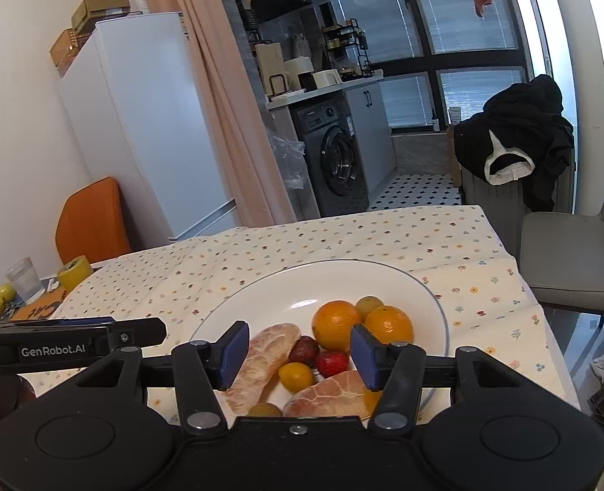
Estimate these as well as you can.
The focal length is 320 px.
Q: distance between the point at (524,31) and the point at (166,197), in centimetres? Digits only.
244.1
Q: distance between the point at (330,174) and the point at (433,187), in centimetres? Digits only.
97.9
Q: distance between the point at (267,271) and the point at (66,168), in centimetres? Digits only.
132.8
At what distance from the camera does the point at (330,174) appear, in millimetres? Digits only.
1824
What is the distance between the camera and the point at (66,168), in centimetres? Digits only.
113.7
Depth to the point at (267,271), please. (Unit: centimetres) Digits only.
40.5
